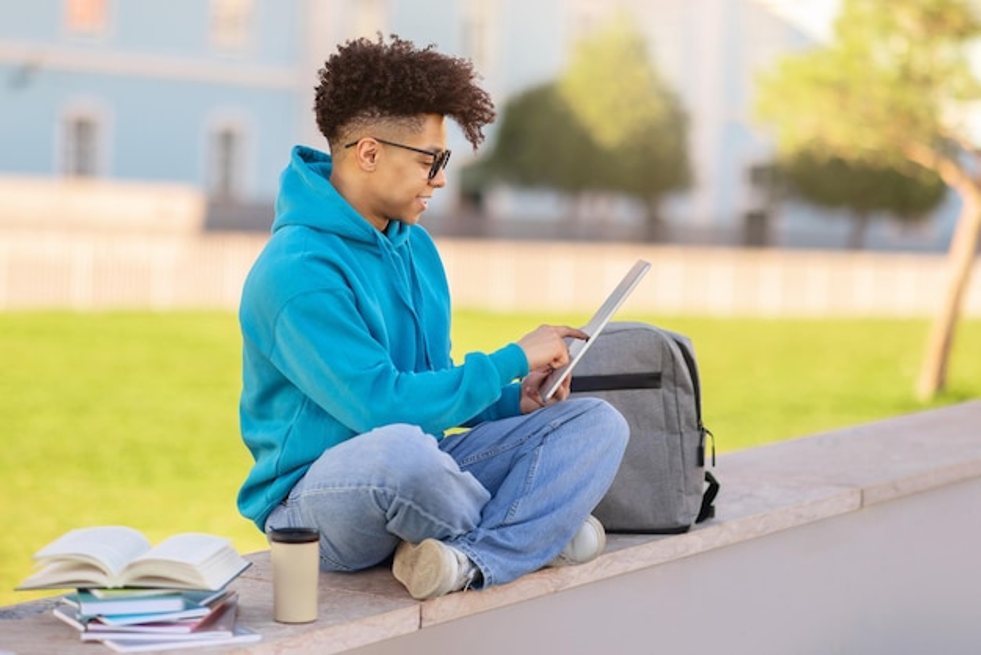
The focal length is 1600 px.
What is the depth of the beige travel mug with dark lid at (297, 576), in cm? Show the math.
Opposite edges: (294, 527), (294, 624)
Actual size ≈ 16.5 cm
Apparent size = 624 - 527 = 97 px
Distance = focal length × actual size / apparent size = 1600 × 16.5 / 97 = 272.2 cm
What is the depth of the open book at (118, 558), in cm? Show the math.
Opposite edges: (34, 560), (249, 561)
Actual size ≈ 34.6 cm
Apparent size = √((249 - 34)² + (561 - 560)²) = 215 px
Distance = focal length × actual size / apparent size = 1600 × 34.6 / 215 = 257.5 cm
